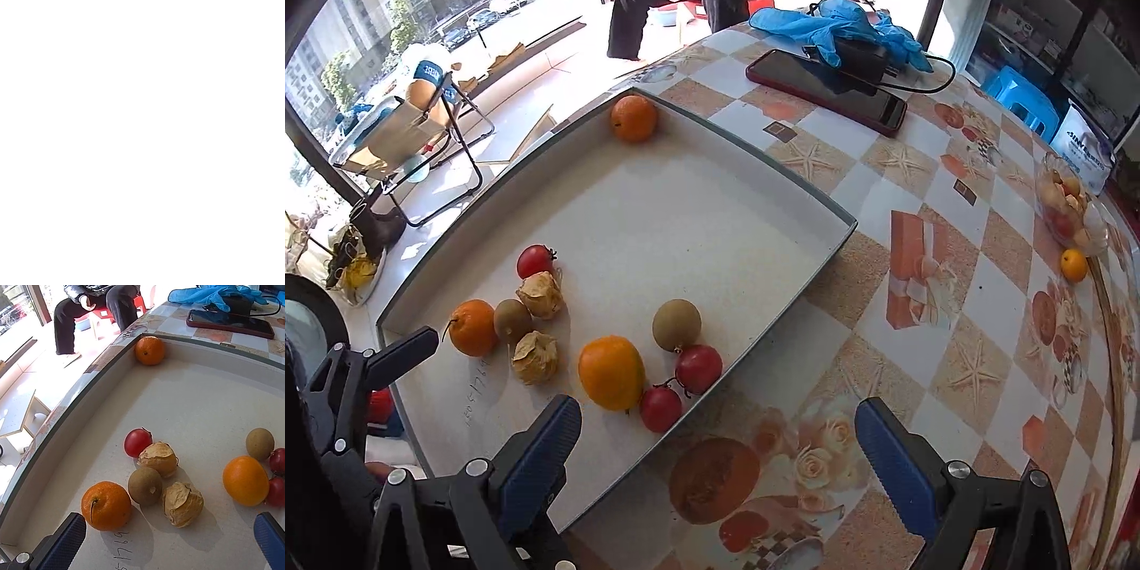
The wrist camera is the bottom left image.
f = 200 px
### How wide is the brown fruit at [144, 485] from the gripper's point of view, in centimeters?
I'd say 2.5 centimeters.

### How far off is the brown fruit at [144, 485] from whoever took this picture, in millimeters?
135 millimeters, roughly.

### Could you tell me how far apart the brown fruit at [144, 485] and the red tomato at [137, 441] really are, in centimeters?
~3.9 centimeters

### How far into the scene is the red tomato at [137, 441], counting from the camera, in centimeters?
That's 15.7 centimeters.

